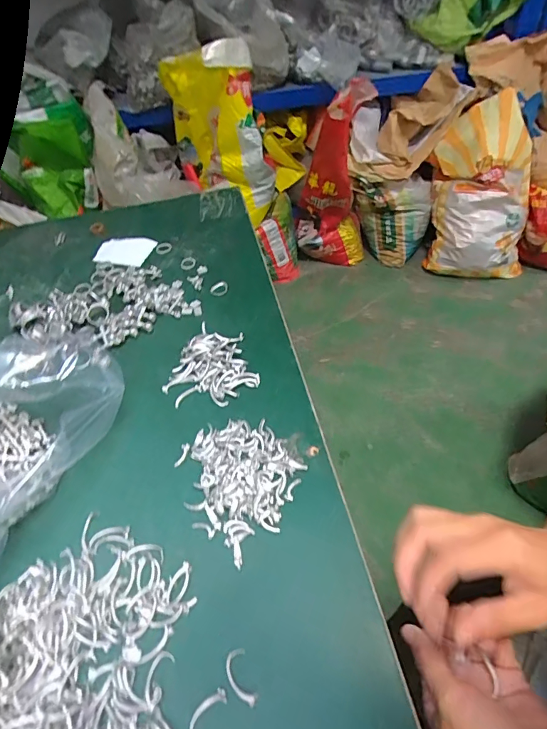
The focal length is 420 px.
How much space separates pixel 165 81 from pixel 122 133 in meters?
0.20

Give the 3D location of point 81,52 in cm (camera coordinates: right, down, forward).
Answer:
(-57.4, -93.3, 126.2)

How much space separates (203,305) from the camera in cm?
48.8

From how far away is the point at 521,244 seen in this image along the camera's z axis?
1611mm

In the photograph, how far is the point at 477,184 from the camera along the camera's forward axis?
4.838 feet

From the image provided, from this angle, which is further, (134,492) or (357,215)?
(357,215)

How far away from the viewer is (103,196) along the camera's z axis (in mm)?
1326

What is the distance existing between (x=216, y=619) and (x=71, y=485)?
0.533 ft

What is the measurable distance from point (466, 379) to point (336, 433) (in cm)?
42.1

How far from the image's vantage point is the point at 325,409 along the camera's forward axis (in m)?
1.29

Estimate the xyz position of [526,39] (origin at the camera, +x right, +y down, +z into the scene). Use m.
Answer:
(0.881, -1.131, 1.468)

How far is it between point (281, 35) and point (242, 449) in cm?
152.7

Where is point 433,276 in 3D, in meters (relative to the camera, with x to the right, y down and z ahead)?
(0.628, -0.346, 1.659)

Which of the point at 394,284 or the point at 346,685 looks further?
the point at 394,284

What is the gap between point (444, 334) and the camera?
1.45m

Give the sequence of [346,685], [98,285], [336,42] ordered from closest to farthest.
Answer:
[346,685], [98,285], [336,42]

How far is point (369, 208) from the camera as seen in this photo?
1640 millimetres

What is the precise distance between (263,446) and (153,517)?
10.4 cm

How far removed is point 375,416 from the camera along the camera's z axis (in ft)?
4.12

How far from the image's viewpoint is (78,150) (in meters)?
1.29

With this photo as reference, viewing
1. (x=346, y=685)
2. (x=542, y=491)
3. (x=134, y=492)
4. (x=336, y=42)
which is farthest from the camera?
(x=336, y=42)

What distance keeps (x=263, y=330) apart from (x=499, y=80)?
5.365 feet
